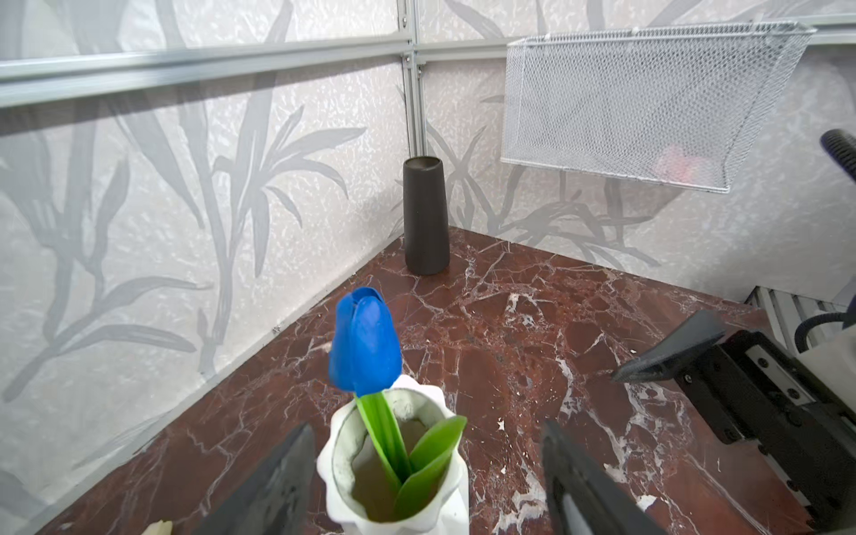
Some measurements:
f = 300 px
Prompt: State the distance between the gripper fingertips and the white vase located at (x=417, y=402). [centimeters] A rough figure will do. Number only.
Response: 8

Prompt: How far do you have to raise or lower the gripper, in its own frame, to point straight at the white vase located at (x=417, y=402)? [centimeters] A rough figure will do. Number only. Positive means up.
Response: -6

